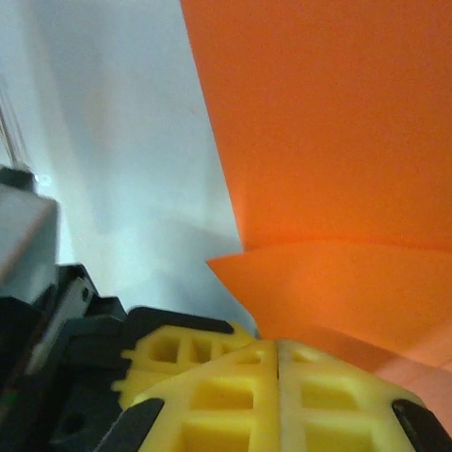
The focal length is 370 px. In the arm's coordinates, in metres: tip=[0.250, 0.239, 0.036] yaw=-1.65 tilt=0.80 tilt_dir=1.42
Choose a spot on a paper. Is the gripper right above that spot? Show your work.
Paper: pixel (397, 141)
Going straight down, the gripper lands at: (336, 317)
Gap right in the image: about 0.012 m
Gap up in the image: about 0.053 m
Image right, in the arm's axes = (cos(yaw), sin(yaw)) = (cos(-1.65), sin(-1.65)) = (-0.079, -0.997)
Image up, in the arm's axes = (-sin(yaw), cos(yaw)) = (0.997, -0.079)
Move = gap right * image right + gap up * image up = 0.012 * (-0.079, -0.997) + 0.053 * (0.997, -0.079) = (0.052, -0.016) m
Target = tip + move = (0.250, 0.239) + (0.052, -0.016) = (0.302, 0.223) m
Distance to move = sqrt(0.052^2 + (-0.016)^2) = 0.054 m
Lined up (within 0.02 m)? 0.054 >= 0.02, so no
